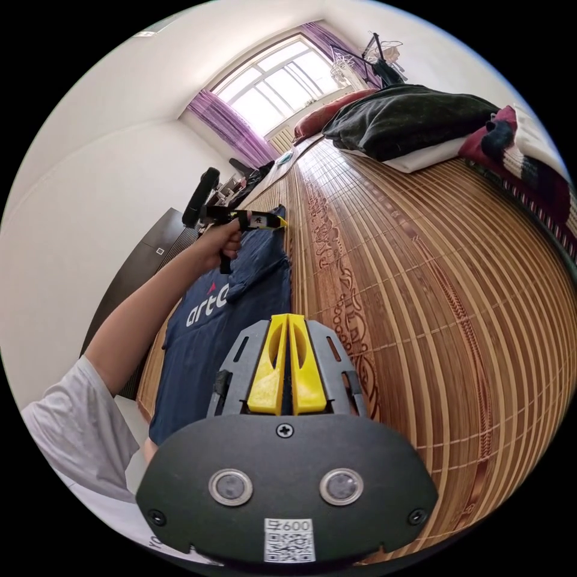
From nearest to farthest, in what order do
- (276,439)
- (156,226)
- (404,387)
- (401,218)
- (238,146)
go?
(276,439)
(404,387)
(401,218)
(156,226)
(238,146)

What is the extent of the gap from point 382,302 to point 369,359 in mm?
57

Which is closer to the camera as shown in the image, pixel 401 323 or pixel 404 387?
pixel 404 387

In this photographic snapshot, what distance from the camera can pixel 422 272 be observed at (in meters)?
0.13

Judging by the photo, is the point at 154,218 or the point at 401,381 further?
the point at 154,218

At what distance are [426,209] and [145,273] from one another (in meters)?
2.14

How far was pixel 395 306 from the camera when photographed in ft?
0.46

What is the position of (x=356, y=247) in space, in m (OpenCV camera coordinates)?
(0.095, -0.063, 0.210)

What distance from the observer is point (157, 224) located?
66.96 inches

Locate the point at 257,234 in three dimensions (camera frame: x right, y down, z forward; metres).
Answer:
(-0.088, -0.190, 0.510)

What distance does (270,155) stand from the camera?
3.17 meters

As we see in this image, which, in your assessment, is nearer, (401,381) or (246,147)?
(401,381)

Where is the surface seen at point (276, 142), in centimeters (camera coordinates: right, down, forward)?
(-22.2, -356.0, 301.4)

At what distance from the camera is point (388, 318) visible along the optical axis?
141mm

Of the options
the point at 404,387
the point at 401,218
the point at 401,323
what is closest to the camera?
the point at 404,387

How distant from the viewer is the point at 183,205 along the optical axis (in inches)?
83.84

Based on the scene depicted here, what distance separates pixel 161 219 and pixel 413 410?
2.65m

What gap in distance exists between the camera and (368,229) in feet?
0.68

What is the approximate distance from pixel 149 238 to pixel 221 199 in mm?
1113

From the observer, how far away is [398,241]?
0.542 ft

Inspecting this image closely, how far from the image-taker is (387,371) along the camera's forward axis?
12.1 cm

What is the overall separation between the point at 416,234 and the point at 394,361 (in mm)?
141

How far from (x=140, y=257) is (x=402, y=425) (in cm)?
224.6
